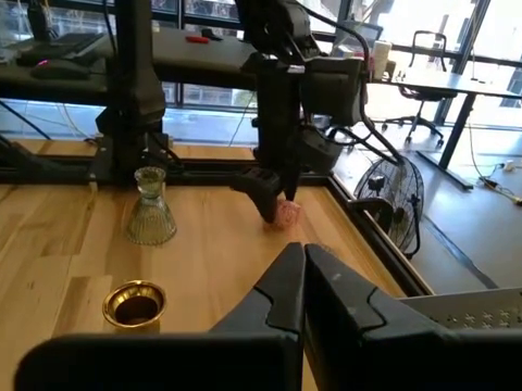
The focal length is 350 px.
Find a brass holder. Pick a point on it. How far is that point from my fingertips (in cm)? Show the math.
Where the fingertips would meet: at (309, 255), depth ≈ 10.9 cm
Brass holder: at (134, 303), depth ≈ 19.4 cm
Ahead = object depth - fingertip depth = 19.4 - 10.9 = 8.5 cm
Right of the fingertips ≈ -8.9 cm
Down from the fingertips ≈ 4.1 cm
Total distance = sqrt(ahead^2 + right^2 + down^2) = sqrt(8.5^2 + (-8.9)^2 + 4.1^2) = 13.0 cm
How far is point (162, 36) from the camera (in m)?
1.191
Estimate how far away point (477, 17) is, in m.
3.777
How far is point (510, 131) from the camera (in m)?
4.775
